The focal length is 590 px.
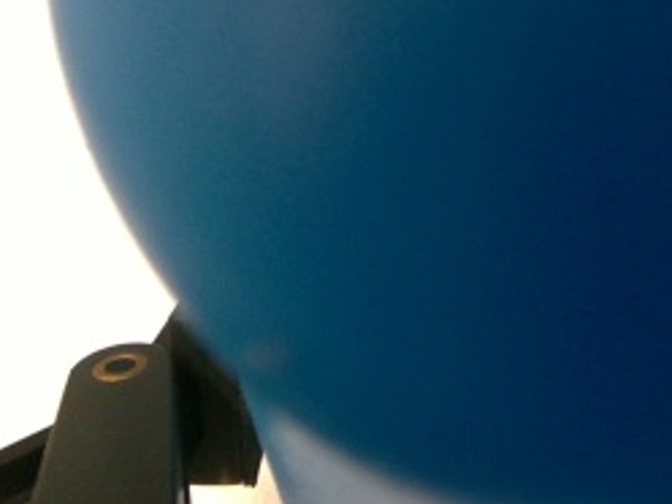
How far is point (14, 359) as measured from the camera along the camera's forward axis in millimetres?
186

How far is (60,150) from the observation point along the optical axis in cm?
23.3

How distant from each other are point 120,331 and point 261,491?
0.220 feet

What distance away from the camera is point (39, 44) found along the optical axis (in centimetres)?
26.9

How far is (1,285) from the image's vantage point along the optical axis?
0.657 feet

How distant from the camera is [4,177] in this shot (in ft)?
0.743

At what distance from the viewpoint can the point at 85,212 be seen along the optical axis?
0.708 ft

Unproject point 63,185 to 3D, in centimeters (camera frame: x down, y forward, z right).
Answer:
(-2.5, 22.4, -10.1)

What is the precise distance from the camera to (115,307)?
0.194 m

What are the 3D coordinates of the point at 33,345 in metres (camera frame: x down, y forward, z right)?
(0.029, 0.188, -0.092)

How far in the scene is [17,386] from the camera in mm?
181

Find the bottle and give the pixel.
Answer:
(556, 174)
